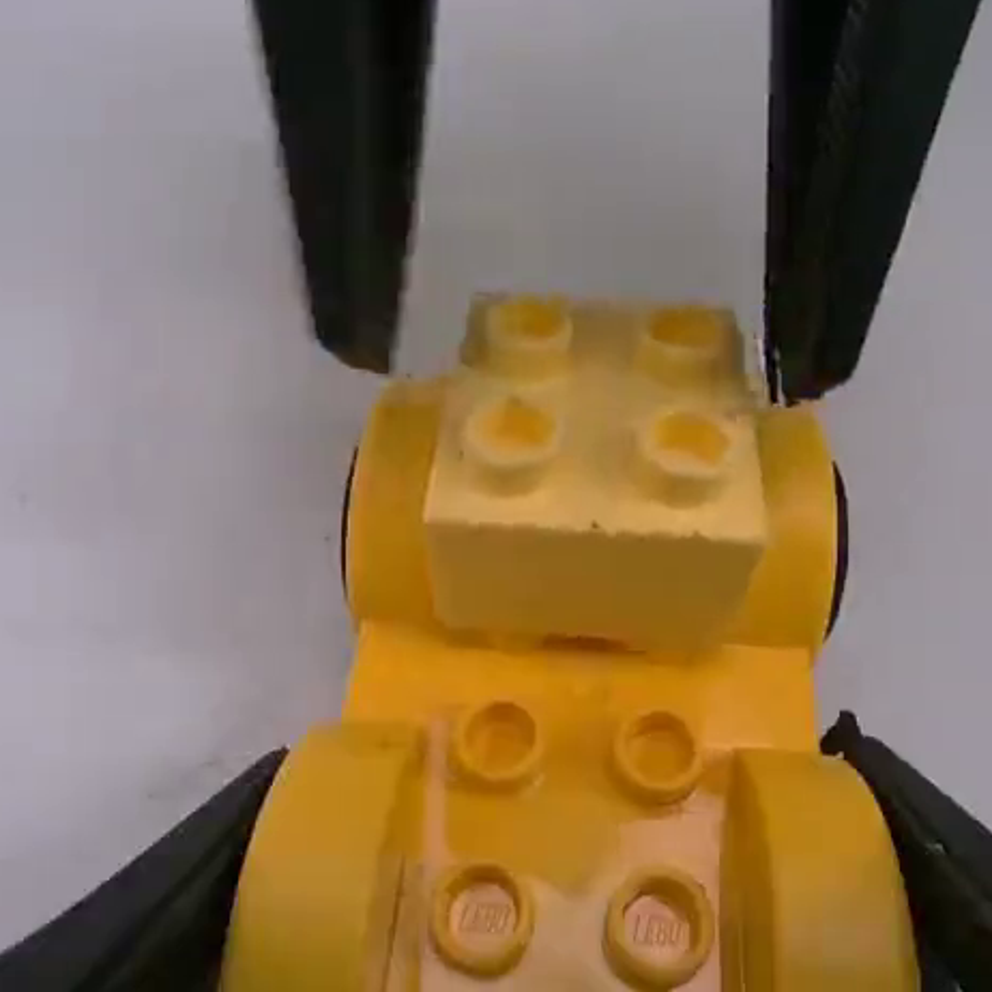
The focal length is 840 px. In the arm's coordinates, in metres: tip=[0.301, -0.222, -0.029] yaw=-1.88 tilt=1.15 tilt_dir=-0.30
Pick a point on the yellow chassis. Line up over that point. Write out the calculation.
Yellow chassis: pixel (580, 690)
Going straight down, the gripper lands at: (570, 789)
Offset right in the picture ~ 0.001 m
Offset up in the picture ~ 0.008 m
Picture right, in the arm's axes = (cos(yaw), sin(yaw)) = (cos(-1.88), sin(-1.88)) = (-0.304, -0.953)
Picture up, in the arm's axes = (-sin(yaw), cos(yaw)) = (0.953, -0.304)
Move = offset right * picture right + offset up * picture up = 0.001 * (-0.304, -0.953) + 0.008 * (0.953, -0.304) = (0.007, -0.003) m
Target = tip + move = (0.301, -0.222) + (0.007, -0.003) = (0.308, -0.225) m
Distance to move = sqrt(0.007**2 + (-0.003)**2) = 0.008 m
Lined up to begin with (within 0.02 m)? 0.008 < 0.02, so yes
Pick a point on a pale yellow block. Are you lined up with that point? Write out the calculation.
Pale yellow block: pixel (604, 574)
Going straight down, the gripper lands at: (570, 789)
Offset right in the picture ~ 0.004 m
Offset up in the picture ~ 0.012 m
Picture right, in the arm's axes = (cos(yaw), sin(yaw)) = (cos(-1.88), sin(-1.88)) = (-0.304, -0.953)
Picture up, in the arm's axes = (-sin(yaw), cos(yaw)) = (0.953, -0.304)
Move = offset right * picture right + offset up * picture up = 0.004 * (-0.304, -0.953) + 0.012 * (0.953, -0.304) = (0.010, -0.007) m
Target = tip + move = (0.301, -0.222) + (0.010, -0.007) = (0.311, -0.229) m
Distance to move = sqrt(0.010**2 + (-0.007)**2) = 0.012 m
Lined up (within 0.02 m)? 0.012 < 0.02, so yes
